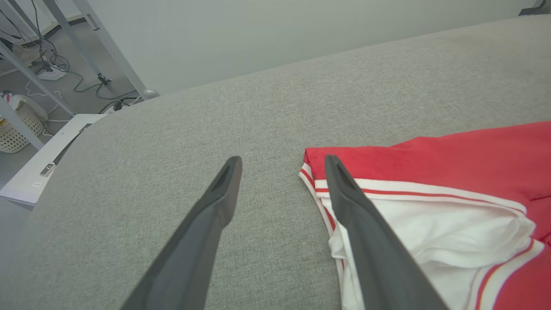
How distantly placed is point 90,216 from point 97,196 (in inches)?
0.95

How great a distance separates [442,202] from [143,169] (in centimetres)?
29.9

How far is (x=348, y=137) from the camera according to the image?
0.225 meters

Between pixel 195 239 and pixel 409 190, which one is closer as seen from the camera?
pixel 195 239

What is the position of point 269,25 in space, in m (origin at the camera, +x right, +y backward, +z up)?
(-0.012, -0.474, 0.279)

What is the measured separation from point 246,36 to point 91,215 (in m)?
0.448

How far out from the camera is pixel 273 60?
0.540m

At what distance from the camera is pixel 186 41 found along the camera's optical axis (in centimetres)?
48.4

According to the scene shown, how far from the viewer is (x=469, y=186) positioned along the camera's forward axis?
168 millimetres

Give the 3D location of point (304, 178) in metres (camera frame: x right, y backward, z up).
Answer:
(0.028, -0.200, -0.029)

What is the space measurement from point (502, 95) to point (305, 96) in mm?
230

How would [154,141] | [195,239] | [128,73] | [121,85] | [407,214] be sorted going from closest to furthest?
[195,239] → [407,214] → [154,141] → [128,73] → [121,85]

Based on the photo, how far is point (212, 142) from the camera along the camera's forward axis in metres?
0.251

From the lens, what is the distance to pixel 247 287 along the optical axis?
0.156 meters

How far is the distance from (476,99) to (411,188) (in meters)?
0.161

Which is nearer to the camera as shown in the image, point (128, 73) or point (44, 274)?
point (44, 274)

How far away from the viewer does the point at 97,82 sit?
119.7 centimetres

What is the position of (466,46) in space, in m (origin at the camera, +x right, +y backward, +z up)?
(0.295, -0.309, 0.156)

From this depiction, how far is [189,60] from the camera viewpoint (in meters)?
0.520

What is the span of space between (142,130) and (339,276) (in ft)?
0.973

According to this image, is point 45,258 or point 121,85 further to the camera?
point 121,85

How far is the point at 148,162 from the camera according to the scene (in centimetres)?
25.0

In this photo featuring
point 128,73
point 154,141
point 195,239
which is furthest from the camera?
point 128,73
